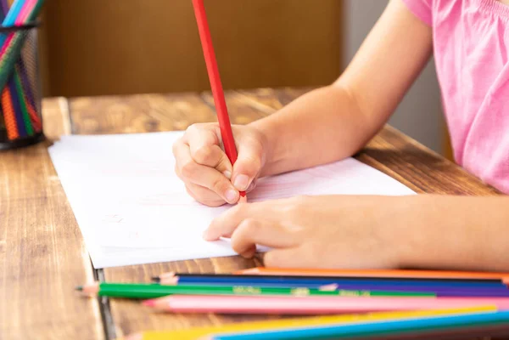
Estimate the distance from the camera to the green colored pencil at (226, 290). Answer in cm.
Answer:
~48.0 cm
How long do you think the green colored pencil at (226, 290) is, in cm?
Answer:
~17.2 cm
How long is the blue colored pencil at (332, 280) in actual size, in cm?
Answer:
~15.8 cm
Which is the more faraway one, the blue colored pencil at (332, 280) or the white paper at (161, 203)?
Answer:
the white paper
